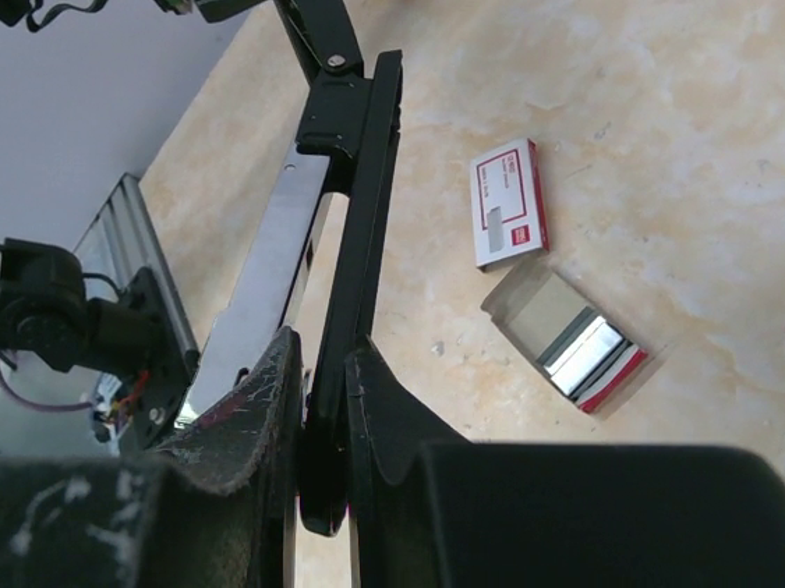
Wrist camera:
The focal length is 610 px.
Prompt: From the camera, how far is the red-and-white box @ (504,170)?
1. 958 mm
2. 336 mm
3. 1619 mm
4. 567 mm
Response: 2

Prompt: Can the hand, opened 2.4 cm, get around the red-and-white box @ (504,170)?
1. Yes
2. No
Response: 2

